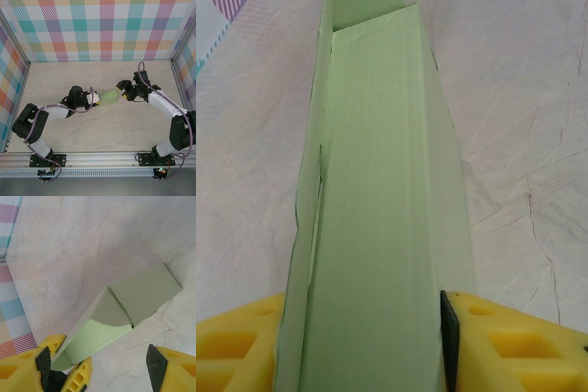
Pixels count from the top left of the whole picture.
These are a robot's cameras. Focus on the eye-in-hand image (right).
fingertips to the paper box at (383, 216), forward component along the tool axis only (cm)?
1.3cm.
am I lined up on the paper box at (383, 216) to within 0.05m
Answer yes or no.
Yes.
